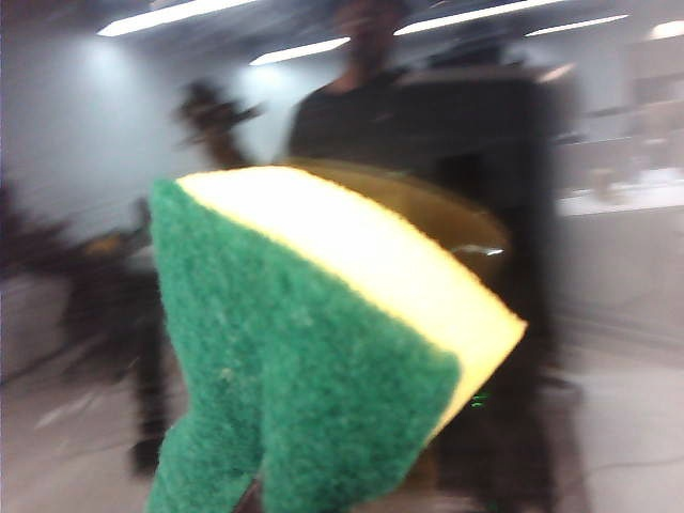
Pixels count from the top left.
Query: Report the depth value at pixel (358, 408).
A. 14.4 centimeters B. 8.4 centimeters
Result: B
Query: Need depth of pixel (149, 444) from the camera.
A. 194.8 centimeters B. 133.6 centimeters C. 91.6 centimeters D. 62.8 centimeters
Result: C
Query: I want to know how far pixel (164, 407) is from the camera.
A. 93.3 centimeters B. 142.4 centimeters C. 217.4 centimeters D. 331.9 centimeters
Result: A
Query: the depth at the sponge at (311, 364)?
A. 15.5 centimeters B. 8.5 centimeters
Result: B
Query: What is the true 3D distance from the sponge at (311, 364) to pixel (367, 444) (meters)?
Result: 0.017 meters
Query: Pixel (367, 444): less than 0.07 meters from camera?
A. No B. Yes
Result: A
